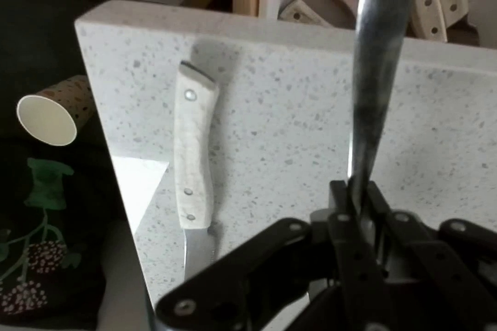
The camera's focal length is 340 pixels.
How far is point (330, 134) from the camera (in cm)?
19.4
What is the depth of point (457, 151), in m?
0.199
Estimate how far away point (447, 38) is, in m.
0.289
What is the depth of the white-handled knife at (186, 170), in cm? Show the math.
True span ~ 2.1 cm
Edge pixels: (173, 170), (210, 171)
Span in pixels = sqrt((210 - 173)**2 + (171 - 170)**2) = 37 px
Depth = focal length * true span / span in pixels = 340 * 2.1 / 37 = 19.3 cm
